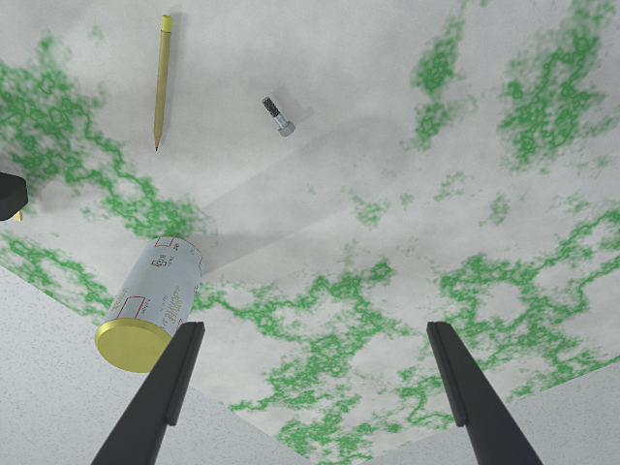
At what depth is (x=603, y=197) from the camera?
1.299ft

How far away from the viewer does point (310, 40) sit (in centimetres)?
31.6

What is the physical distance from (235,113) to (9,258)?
0.984ft

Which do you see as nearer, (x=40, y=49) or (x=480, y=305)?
(x=40, y=49)

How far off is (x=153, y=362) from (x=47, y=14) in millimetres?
284

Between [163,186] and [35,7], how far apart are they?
16.3 centimetres

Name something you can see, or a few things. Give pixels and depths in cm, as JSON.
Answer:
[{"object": "bolt", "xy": [279, 118], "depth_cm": 34.1}, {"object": "pen", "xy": [162, 77], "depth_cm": 32.4}, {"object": "can", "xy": [150, 304], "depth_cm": 33.6}]

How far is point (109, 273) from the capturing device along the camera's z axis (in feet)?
1.46

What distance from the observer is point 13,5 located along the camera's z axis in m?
0.30

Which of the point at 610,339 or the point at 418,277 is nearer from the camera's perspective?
the point at 418,277

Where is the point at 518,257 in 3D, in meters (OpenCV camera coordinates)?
(0.224, 0.027, 0.437)

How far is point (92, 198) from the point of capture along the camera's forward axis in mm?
393

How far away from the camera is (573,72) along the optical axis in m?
0.33

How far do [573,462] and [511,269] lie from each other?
2.14 metres

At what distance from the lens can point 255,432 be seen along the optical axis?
1806 millimetres

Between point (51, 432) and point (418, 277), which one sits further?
point (51, 432)

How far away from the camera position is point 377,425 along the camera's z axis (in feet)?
2.02

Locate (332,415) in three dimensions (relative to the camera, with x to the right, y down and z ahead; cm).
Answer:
(3.4, 26.9, 59.9)
